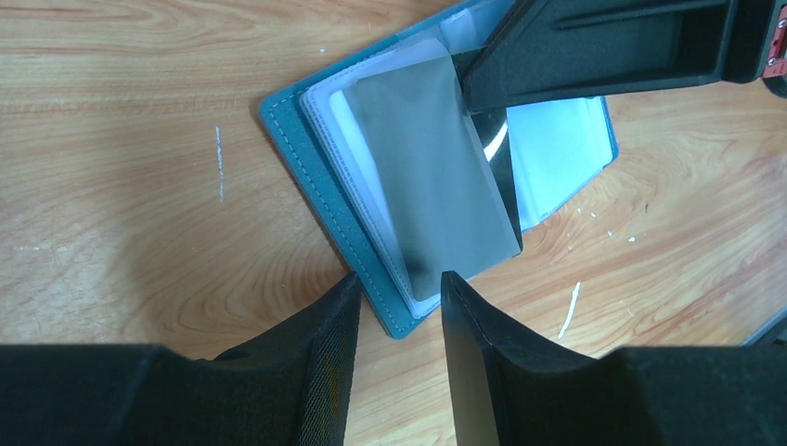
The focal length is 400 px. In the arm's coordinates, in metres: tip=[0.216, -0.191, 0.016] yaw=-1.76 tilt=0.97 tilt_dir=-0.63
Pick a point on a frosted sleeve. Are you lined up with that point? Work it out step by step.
Frosted sleeve: pixel (418, 167)
Where the gripper would land if lowered straight down: (398, 277)
Error right in the image ~ 0.003 m
Error up in the image ~ 0.040 m
Image right, in the arm's axes = (cos(yaw), sin(yaw)) = (cos(-1.76), sin(-1.76)) = (-0.188, -0.982)
Image up, in the arm's axes = (-sin(yaw), cos(yaw)) = (0.982, -0.188)
Move = error right * image right + error up * image up = 0.003 * (-0.188, -0.982) + 0.040 * (0.982, -0.188) = (0.039, -0.010) m
Goal = tip + move = (0.216, -0.191) + (0.039, -0.010) = (0.255, -0.201) m
Length of the move = sqrt(0.039**2 + (-0.010)**2) = 0.040 m
Lined up (within 0.02 m)? 0.040 >= 0.02, so no
